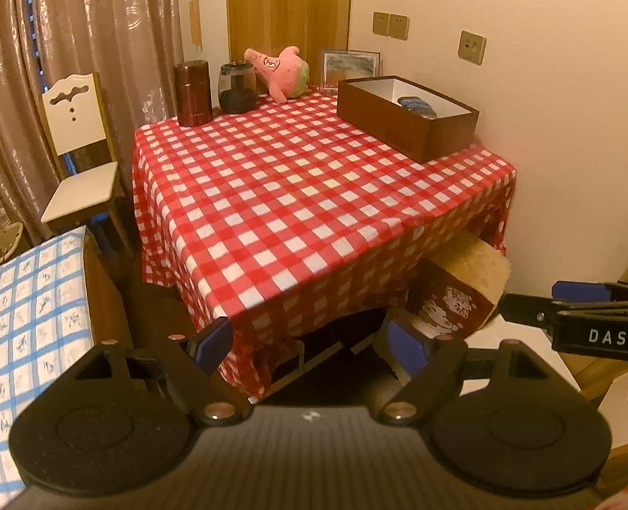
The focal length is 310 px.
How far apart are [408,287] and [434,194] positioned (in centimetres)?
33.4

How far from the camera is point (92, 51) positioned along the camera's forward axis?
1010 millimetres

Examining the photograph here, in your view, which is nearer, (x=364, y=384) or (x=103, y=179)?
(x=364, y=384)

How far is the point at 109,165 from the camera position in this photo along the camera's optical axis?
4.288ft

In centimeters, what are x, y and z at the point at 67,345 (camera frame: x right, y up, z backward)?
(-64.7, -24.5, -59.2)

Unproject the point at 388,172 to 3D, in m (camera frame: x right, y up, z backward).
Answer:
(0.164, 0.181, -0.652)

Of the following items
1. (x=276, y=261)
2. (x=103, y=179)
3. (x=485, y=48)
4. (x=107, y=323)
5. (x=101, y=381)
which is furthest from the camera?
(x=103, y=179)

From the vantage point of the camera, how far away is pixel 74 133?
1137 mm

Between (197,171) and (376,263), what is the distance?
43.0 cm

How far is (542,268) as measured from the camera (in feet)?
2.50

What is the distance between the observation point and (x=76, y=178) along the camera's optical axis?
124.7 cm

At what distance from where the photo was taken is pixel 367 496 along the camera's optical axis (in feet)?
0.12

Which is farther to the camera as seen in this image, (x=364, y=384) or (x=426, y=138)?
(x=364, y=384)

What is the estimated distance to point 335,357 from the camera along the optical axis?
1.10 m

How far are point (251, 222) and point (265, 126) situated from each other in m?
0.42

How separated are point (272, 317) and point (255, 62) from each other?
2.766 feet

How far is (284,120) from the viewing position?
2.755 ft

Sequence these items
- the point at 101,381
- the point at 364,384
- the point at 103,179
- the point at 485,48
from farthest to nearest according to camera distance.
the point at 103,179
the point at 364,384
the point at 485,48
the point at 101,381

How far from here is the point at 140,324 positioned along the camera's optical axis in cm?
118.5

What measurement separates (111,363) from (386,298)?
0.86m

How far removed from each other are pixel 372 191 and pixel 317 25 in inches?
31.80

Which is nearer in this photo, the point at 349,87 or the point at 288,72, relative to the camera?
the point at 349,87

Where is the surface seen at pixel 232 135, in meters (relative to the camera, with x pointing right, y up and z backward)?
(-0.218, 0.319, -0.766)
